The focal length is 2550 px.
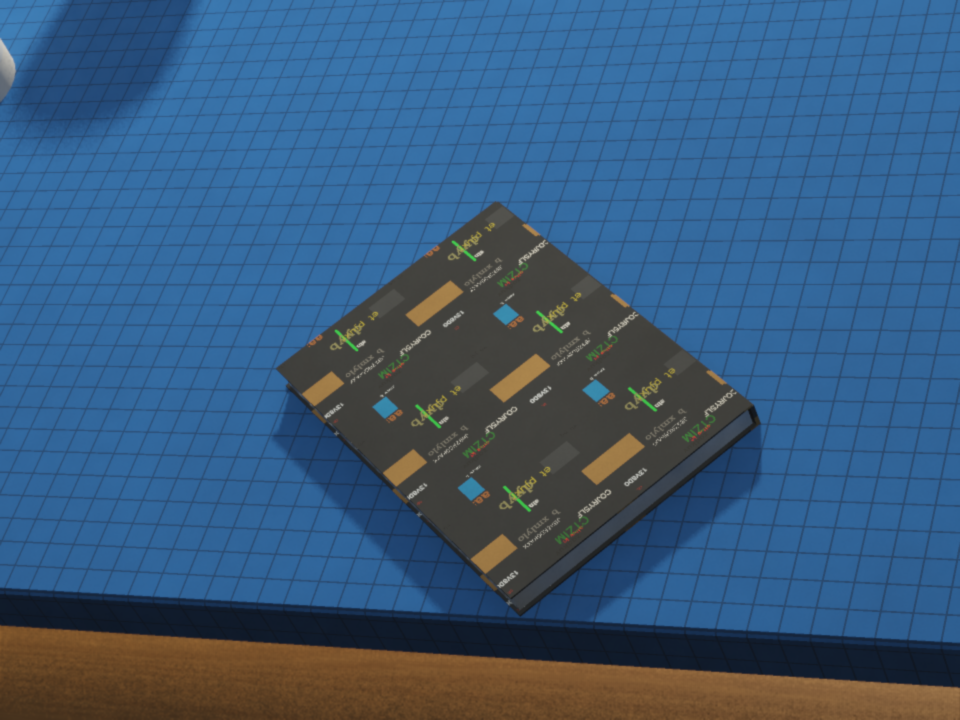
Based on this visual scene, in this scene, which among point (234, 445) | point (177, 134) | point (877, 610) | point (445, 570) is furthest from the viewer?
point (177, 134)

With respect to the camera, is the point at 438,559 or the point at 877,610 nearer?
the point at 877,610

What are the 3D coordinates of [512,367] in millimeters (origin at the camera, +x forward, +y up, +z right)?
(1083, -3, 14)

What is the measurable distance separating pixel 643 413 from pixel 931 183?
0.17 m

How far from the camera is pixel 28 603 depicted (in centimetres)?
111.3

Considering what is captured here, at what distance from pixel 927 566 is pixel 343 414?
10.56 inches

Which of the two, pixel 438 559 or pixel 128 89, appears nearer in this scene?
pixel 438 559

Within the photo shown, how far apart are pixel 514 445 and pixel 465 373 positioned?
50mm

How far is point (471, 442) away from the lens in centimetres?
106.3

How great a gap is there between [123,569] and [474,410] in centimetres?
16.7

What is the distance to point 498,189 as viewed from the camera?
1177 millimetres

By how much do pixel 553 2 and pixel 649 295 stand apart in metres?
0.21

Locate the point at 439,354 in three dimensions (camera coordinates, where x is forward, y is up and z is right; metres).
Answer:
(1.102, 0.002, -0.017)

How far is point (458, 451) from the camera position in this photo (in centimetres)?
106.2

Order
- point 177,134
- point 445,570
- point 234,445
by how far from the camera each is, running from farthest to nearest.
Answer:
point 177,134
point 234,445
point 445,570

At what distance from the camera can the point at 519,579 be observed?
100.7 cm

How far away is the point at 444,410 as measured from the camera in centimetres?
107.9

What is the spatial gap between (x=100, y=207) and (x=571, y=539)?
0.36m

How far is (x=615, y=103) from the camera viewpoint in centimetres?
119.0

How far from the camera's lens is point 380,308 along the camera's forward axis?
1.13 meters

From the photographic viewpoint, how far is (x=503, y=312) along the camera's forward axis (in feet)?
3.63

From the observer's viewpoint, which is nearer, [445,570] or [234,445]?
[445,570]

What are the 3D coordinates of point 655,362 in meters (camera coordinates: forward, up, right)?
(1.059, -0.001, 0.073)
